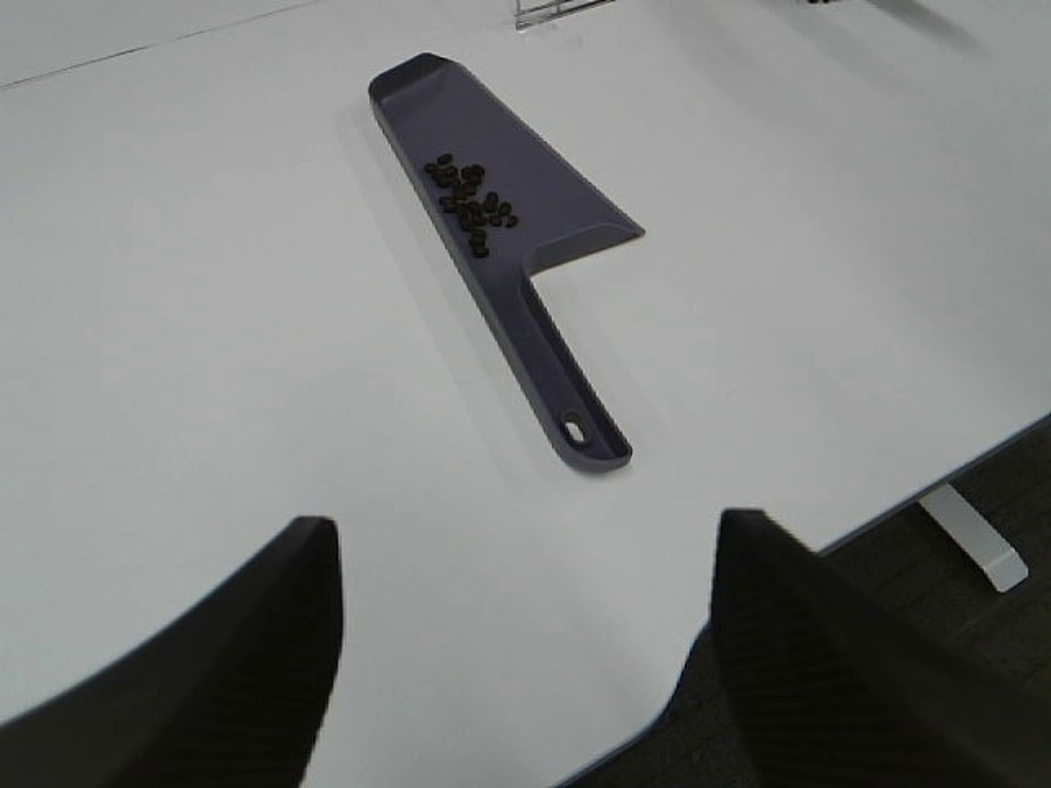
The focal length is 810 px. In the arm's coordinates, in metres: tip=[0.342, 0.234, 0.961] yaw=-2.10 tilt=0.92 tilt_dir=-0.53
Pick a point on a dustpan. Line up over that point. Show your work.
Dustpan: at (511, 215)
Going straight down, the gripper lands at: (509, 742)
Gap right in the image ≈ -0.002 m
Gap up in the image ≈ 0.250 m
Image right, in the arm's axes = (cos(yaw), sin(yaw)) = (cos(-2.10), sin(-2.10)) = (-0.505, -0.863)
Image up, in the arm's axes = (-sin(yaw), cos(yaw)) = (0.863, -0.505)
Move = gap right * image right + gap up * image up = -0.002 * (-0.505, -0.863) + 0.250 * (0.863, -0.505) = (0.217, -0.125) m
New position = tip + move = (0.342, 0.234) + (0.217, -0.125) = (0.559, 0.109) m
Distance to move = sqrt(0.217^2 + (-0.125)^2) = 0.250 m
Lined up before moving (within 0.02 m)? 0.250 >= 0.02, so no
